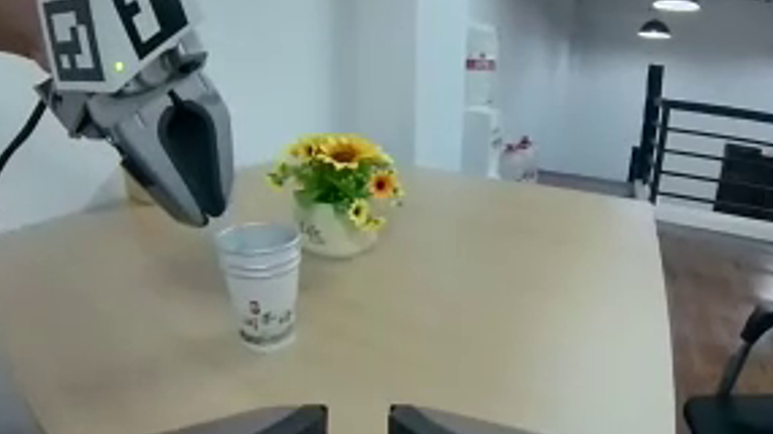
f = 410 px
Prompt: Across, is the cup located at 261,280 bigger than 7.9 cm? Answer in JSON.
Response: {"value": false}

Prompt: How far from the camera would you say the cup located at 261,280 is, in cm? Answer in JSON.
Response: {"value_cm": 34.0}

